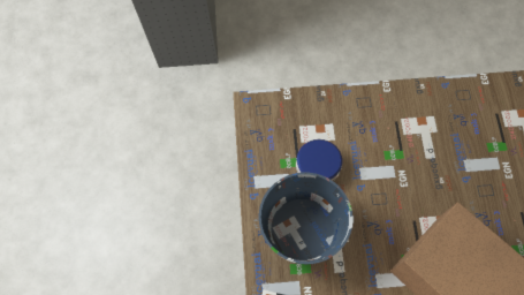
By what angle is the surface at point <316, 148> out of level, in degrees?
approx. 1 deg
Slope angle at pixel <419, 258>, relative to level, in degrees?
approx. 1 deg
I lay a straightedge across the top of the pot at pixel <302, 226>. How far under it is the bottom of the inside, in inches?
approx. 3.6 inches
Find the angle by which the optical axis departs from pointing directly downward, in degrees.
approx. 22 deg
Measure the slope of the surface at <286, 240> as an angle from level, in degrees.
approx. 0 deg
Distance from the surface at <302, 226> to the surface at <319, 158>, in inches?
approx. 5.1 inches
